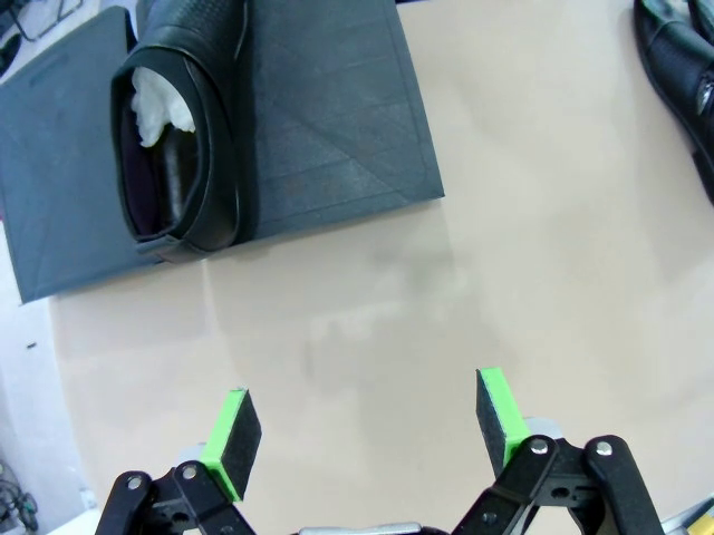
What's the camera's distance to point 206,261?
14.4 inches

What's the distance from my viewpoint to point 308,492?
13.5 inches

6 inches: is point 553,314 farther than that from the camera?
yep

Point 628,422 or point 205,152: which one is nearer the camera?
point 205,152

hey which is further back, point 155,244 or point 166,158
point 166,158

